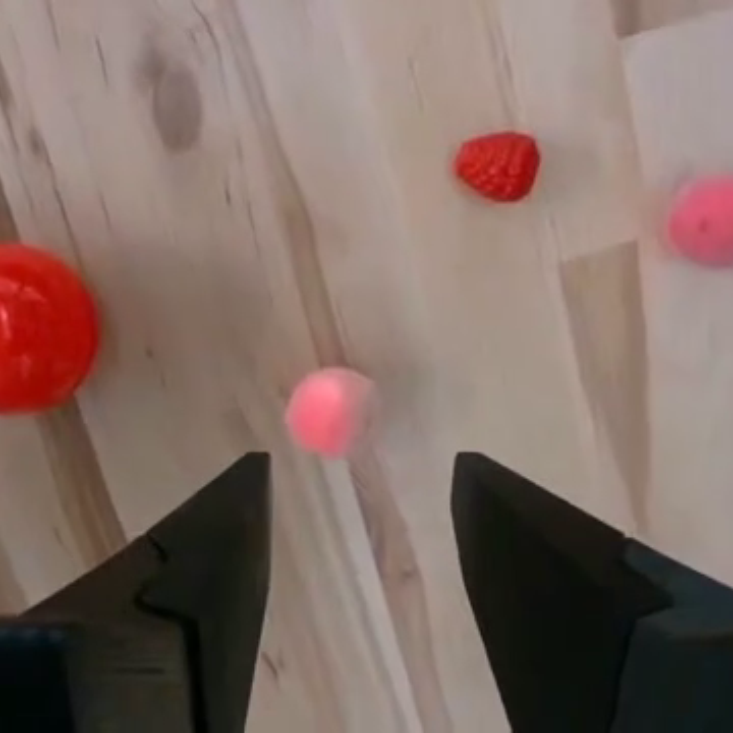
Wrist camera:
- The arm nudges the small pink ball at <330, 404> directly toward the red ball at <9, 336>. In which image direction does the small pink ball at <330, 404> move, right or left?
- left
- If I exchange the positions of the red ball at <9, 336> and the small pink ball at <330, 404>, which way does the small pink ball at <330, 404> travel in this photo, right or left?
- left
